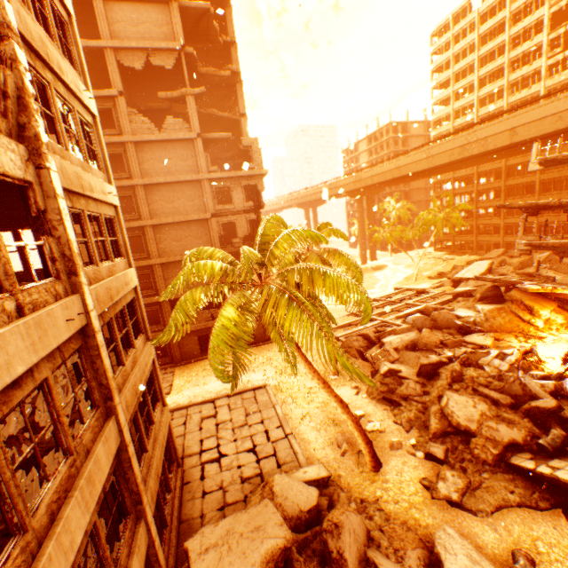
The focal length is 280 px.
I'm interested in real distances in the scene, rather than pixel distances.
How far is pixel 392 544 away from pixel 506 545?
11.2 ft

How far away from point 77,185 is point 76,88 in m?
3.60

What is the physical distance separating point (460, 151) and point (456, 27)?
1221 inches

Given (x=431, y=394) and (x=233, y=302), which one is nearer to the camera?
(x=233, y=302)

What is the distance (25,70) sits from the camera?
546 cm

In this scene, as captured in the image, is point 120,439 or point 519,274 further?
point 519,274

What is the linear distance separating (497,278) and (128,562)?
26.8m

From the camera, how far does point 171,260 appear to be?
23469 mm

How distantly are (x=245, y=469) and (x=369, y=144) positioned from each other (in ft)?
272

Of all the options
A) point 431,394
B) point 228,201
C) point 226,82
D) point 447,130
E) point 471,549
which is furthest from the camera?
point 447,130

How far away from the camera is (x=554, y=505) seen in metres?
9.61

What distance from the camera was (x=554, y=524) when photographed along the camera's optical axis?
30.0 ft

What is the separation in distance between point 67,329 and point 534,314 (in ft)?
87.3

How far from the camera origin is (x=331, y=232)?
1917cm

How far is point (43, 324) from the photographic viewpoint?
4.67 m

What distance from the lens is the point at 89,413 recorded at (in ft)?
21.7

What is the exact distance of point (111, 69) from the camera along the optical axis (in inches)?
805

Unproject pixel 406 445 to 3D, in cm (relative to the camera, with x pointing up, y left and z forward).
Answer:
(-716, -543, 1255)

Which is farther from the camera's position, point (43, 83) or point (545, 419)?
point (545, 419)

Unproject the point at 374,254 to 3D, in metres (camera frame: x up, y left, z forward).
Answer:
(7.30, -22.10, 69.69)

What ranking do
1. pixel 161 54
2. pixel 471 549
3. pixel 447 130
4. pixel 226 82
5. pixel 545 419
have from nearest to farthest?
pixel 471 549
pixel 545 419
pixel 161 54
pixel 226 82
pixel 447 130

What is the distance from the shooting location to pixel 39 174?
562 centimetres

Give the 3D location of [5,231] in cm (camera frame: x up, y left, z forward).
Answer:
(180, 949, 969)
